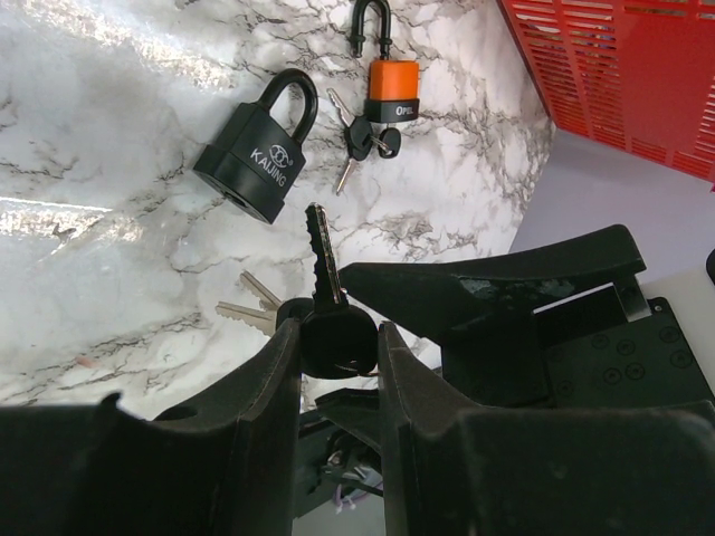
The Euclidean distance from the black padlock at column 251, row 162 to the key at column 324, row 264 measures 112 mm.
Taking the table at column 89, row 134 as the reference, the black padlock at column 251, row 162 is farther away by 42 mm.
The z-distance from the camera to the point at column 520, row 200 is 677 mm.
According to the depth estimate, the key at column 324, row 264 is 156 mm from the camera.
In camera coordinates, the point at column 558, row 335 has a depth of 191 mm.
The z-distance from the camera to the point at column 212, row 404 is 78 mm.
